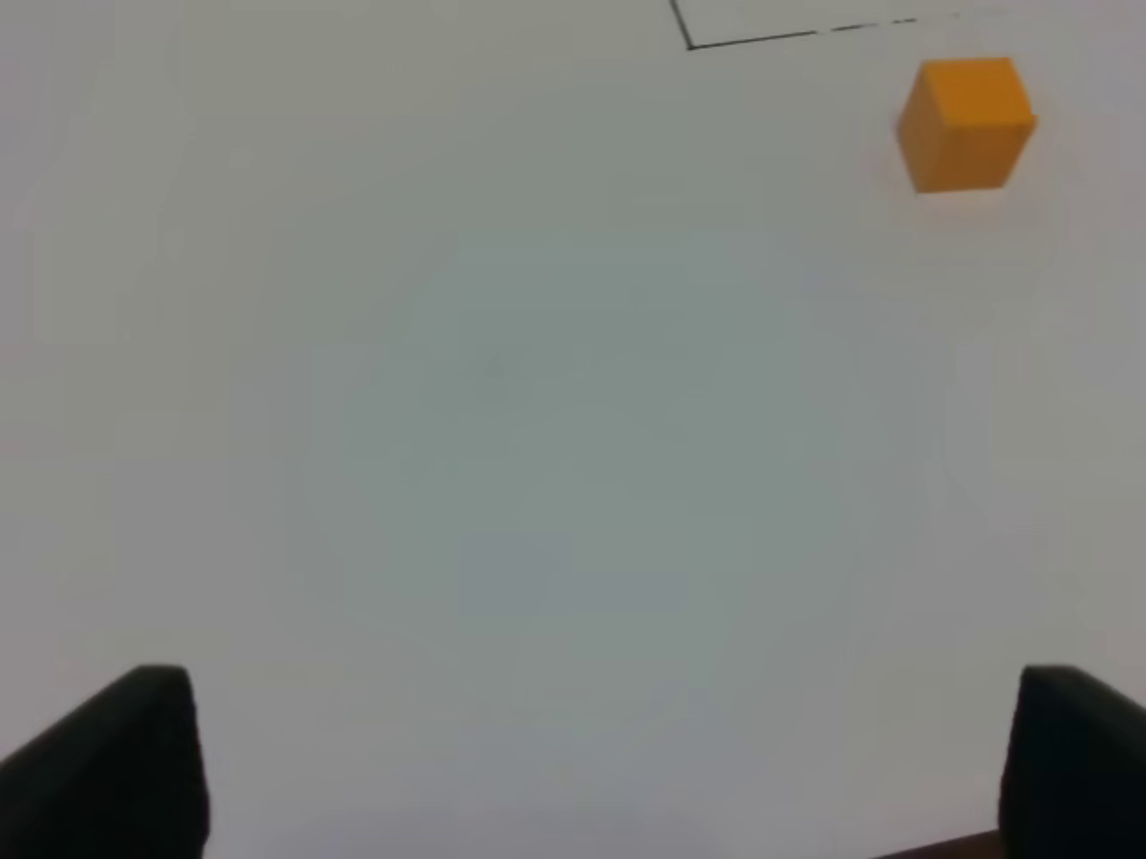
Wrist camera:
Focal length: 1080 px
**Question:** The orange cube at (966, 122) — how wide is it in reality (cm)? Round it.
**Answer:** around 5 centimeters

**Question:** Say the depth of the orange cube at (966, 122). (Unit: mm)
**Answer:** around 426 millimeters

